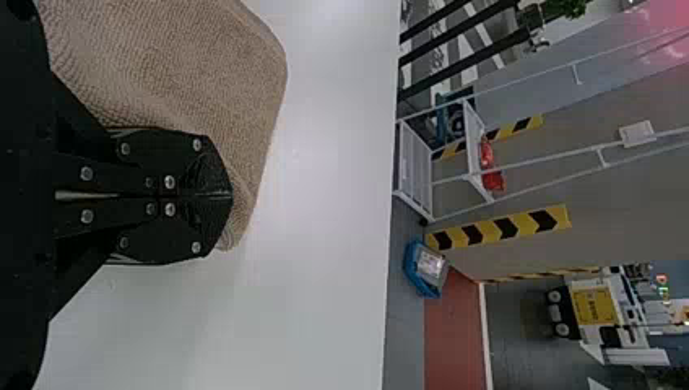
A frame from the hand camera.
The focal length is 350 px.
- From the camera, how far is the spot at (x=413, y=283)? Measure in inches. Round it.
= 79
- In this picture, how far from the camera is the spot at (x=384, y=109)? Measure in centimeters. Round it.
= 48
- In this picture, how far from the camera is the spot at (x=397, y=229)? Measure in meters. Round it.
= 2.05
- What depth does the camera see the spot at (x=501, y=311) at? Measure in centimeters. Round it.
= 312
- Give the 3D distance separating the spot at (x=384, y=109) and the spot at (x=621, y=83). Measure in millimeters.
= 2022
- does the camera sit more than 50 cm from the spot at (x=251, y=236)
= No.
